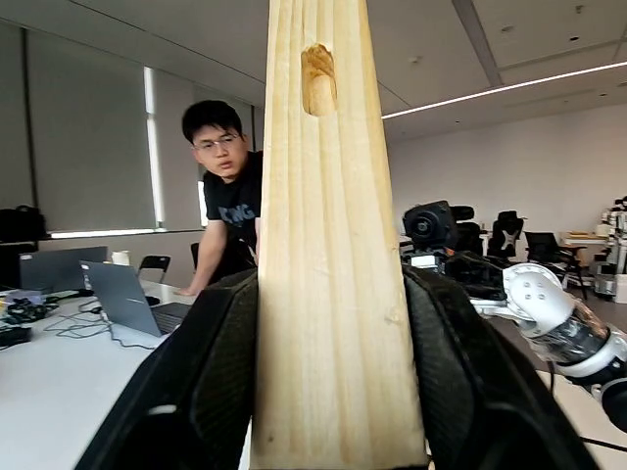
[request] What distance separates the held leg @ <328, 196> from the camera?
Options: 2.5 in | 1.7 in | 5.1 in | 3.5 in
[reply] 3.5 in
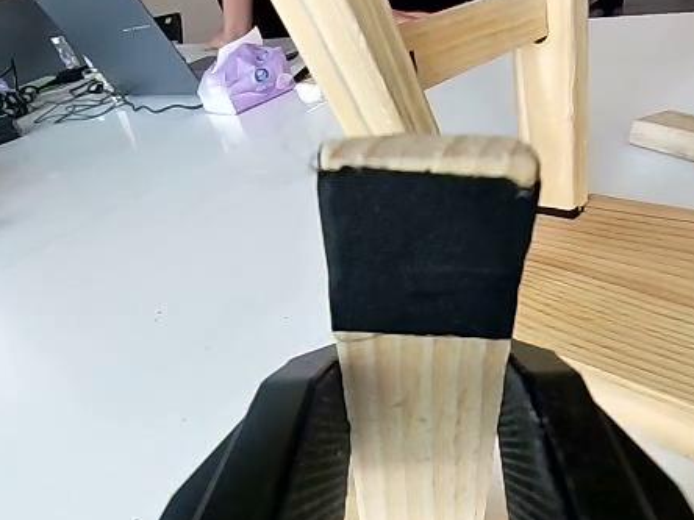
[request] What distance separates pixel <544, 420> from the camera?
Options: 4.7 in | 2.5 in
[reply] 2.5 in
